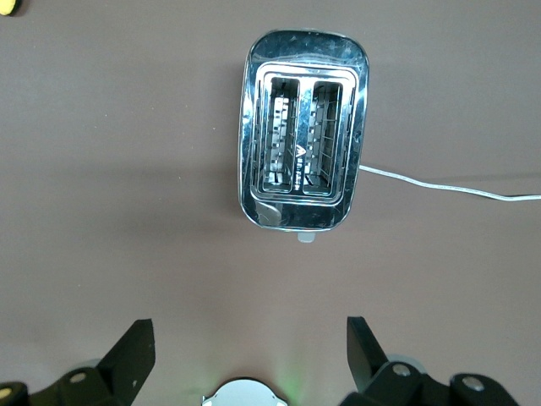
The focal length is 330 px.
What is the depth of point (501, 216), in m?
0.62
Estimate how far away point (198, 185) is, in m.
0.60
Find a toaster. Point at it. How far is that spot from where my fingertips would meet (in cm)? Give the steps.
Where the fingertips would meet: pixel (250, 323), depth ≈ 16.4 cm
Toaster: pixel (303, 132), depth ≈ 40.6 cm
Forward = object depth − fingertip depth = 40.6 − 16.4 = 24.2 cm
Right of the fingertips ≈ 5.0 cm
Down from the fingertips ≈ -14.9 cm
Total distance = √(forward² + right² + down²) = √(24.2² + 5.0² + (-14.9)²) = 28.9 cm
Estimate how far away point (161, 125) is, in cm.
57.7
